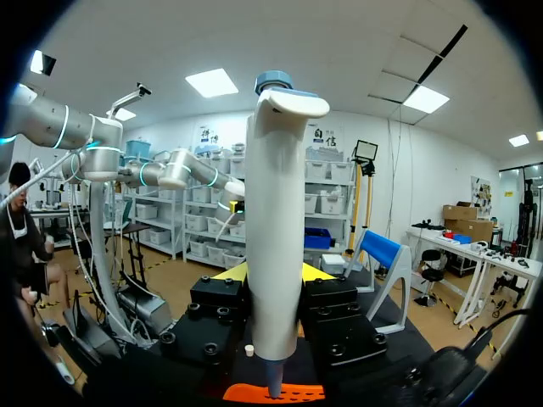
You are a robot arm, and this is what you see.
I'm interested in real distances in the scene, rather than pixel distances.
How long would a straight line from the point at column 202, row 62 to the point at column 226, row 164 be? Just about 143.0 cm.
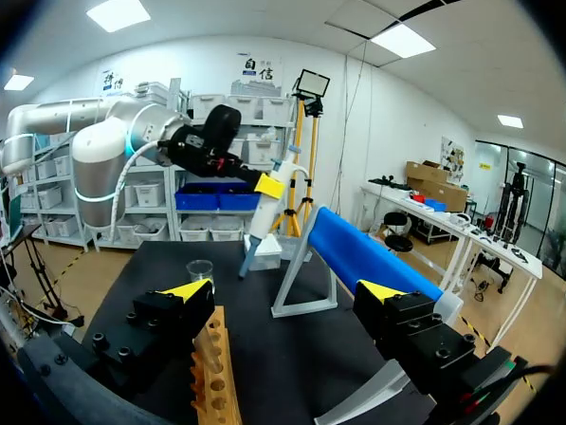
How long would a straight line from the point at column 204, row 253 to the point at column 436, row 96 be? Just about 435.7 cm.
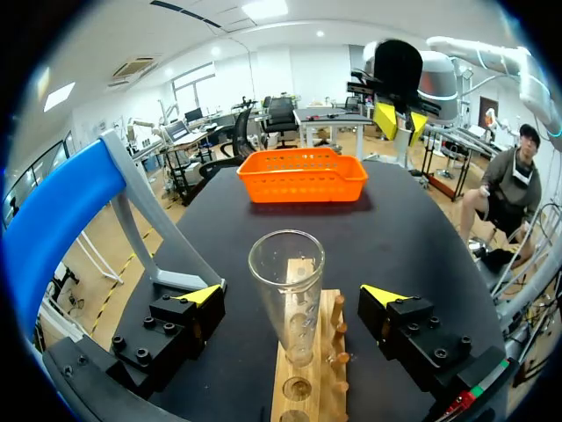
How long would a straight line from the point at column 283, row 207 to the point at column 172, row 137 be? Just about 185.9 cm.
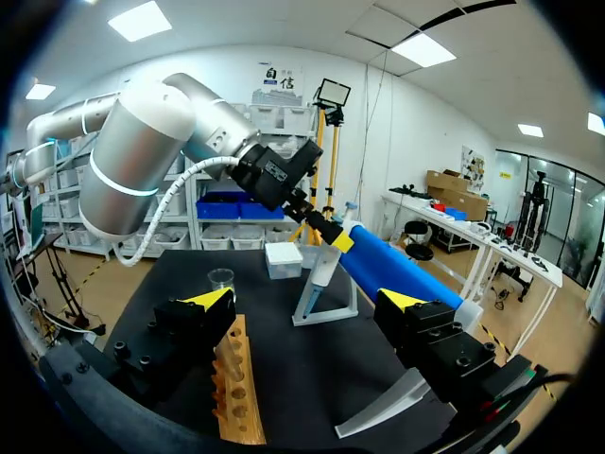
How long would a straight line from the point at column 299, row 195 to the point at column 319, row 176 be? Just about 221.9 cm.
